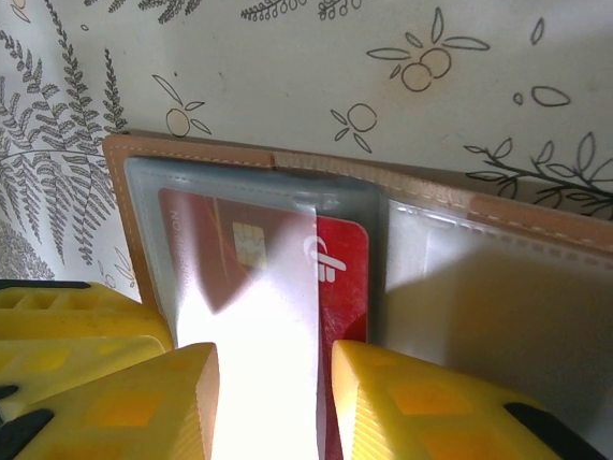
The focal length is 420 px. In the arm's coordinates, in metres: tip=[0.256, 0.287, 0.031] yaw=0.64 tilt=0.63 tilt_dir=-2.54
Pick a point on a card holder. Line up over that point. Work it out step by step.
Card holder: at (462, 202)
Going straight down, the gripper lands at: (313, 324)
Offset right in the image: about 0.029 m
Offset up in the image: about 0.039 m
Image right, in the arm's axes = (cos(yaw), sin(yaw)) = (cos(0.64), sin(0.64)) = (0.802, 0.597)
Image up, in the arm's axes = (-sin(yaw), cos(yaw)) = (-0.597, 0.802)
Move = offset right * image right + offset up * image up = 0.029 * (0.802, 0.597) + 0.039 * (-0.597, 0.802) = (0.000, 0.049) m
New position = tip + move = (0.256, 0.287) + (0.000, 0.049) = (0.256, 0.336) m
Length of the move = sqrt(0.000^2 + 0.049^2) = 0.049 m
Lined up already (within 0.02 m)? 0.049 >= 0.02, so no
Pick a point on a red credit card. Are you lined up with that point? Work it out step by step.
Red credit card: at (345, 277)
Going straight down, the gripper lands at: (313, 324)
Offset right in the image: about 0.008 m
Offset up in the image: about 0.016 m
Image right, in the arm's axes = (cos(yaw), sin(yaw)) = (cos(0.64), sin(0.64)) = (0.802, 0.597)
Image up, in the arm's axes = (-sin(yaw), cos(yaw)) = (-0.597, 0.802)
Move = offset right * image right + offset up * image up = 0.008 * (0.802, 0.597) + 0.016 * (-0.597, 0.802) = (-0.003, 0.018) m
New position = tip + move = (0.256, 0.287) + (-0.003, 0.018) = (0.253, 0.305) m
Length of the move = sqrt((-0.003)^2 + 0.018^2) = 0.018 m
Lined up (within 0.02 m)? 0.018 < 0.02, so yes
